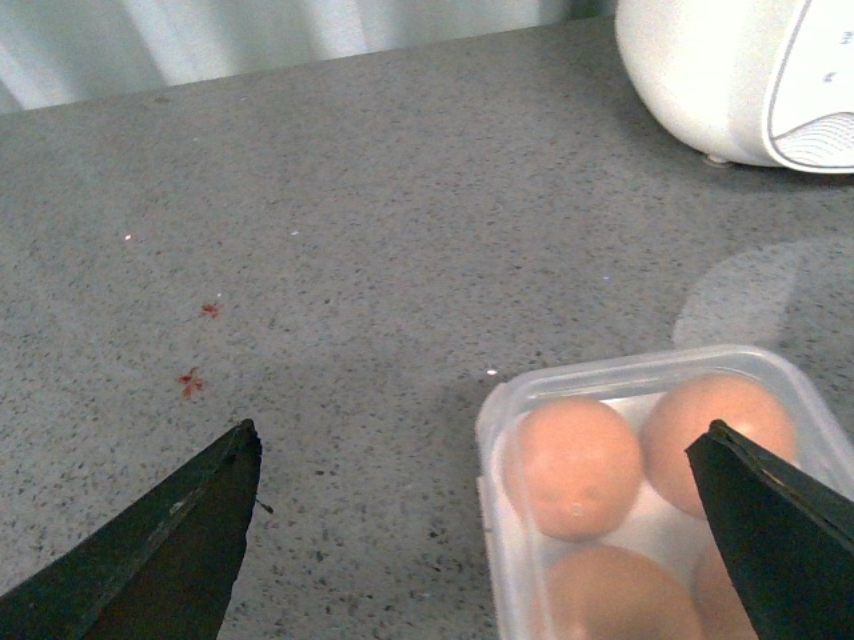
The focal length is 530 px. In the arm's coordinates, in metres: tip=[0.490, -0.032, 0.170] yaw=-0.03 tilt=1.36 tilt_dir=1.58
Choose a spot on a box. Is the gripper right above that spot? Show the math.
Box: at (819, 436)
Going straight down, the gripper lands at: (494, 572)
Error right in the picture ~ 0.088 m
Error up in the picture ~ 0.024 m
Picture right, in the arm's axes = (cos(yaw), sin(yaw)) = (cos(-0.03), sin(-0.03)) = (1.000, -0.030)
Picture up, in the arm's axes = (-sin(yaw), cos(yaw)) = (0.030, 1.000)
Move = error right * picture right + error up * picture up = 0.088 * (1.000, -0.030) + 0.024 * (0.030, 1.000) = (0.089, 0.021) m
Target = tip + move = (0.490, -0.032) + (0.089, 0.021) = (0.579, -0.011) m
Length of the move = sqrt(0.089**2 + 0.021**2) = 0.091 m
Lined up (within 0.02 m)? 0.091 >= 0.02, so no
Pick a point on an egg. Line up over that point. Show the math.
Egg: at (574, 470)
Going straight down, the gripper lands at: (494, 572)
Error right in the picture ~ 0.024 m
Error up in the picture ~ 0.021 m
Picture right, in the arm's axes = (cos(yaw), sin(yaw)) = (cos(-0.03), sin(-0.03)) = (1.000, -0.030)
Picture up, in the arm's axes = (-sin(yaw), cos(yaw)) = (0.030, 1.000)
Move = error right * picture right + error up * picture up = 0.024 * (1.000, -0.030) + 0.021 * (0.030, 1.000) = (0.025, 0.020) m
Target = tip + move = (0.490, -0.032) + (0.025, 0.020) = (0.515, -0.012) m
Length of the move = sqrt(0.025**2 + 0.020**2) = 0.032 m
Lined up already (within 0.02 m)? 0.032 >= 0.02, so no
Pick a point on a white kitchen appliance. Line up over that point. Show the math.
White kitchen appliance: at (749, 79)
Going straight down, the gripper lands at: (494, 572)
Error right in the picture ~ 0.139 m
Error up in the picture ~ 0.198 m
Picture right, in the arm's axes = (cos(yaw), sin(yaw)) = (cos(-0.03), sin(-0.03)) = (1.000, -0.030)
Picture up, in the arm's axes = (-sin(yaw), cos(yaw)) = (0.030, 1.000)
Move = error right * picture right + error up * picture up = 0.139 * (1.000, -0.030) + 0.198 * (0.030, 1.000) = (0.145, 0.194) m
Target = tip + move = (0.490, -0.032) + (0.145, 0.194) = (0.635, 0.162) m
Length of the move = sqrt(0.145**2 + 0.194**2) = 0.242 m
Lined up already (within 0.02 m)? 0.242 >= 0.02, so no
